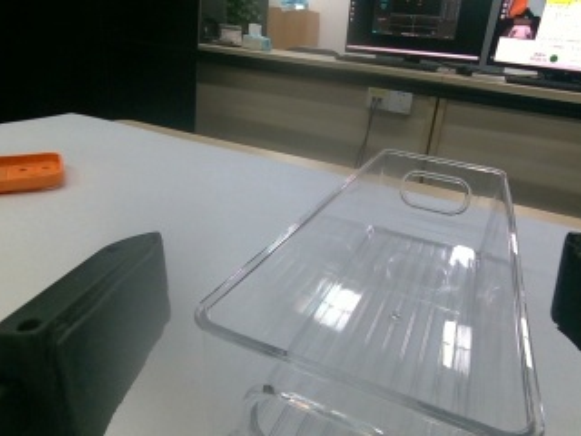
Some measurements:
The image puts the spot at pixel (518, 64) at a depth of 151.7 centimeters.
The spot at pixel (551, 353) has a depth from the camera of 22.0 centimeters.
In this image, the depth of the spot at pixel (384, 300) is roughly 25.6 centimeters.
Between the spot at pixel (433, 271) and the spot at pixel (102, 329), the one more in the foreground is the spot at pixel (102, 329).
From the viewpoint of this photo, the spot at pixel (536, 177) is 135.0 centimeters away.
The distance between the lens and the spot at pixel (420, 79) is 109.9 centimeters.
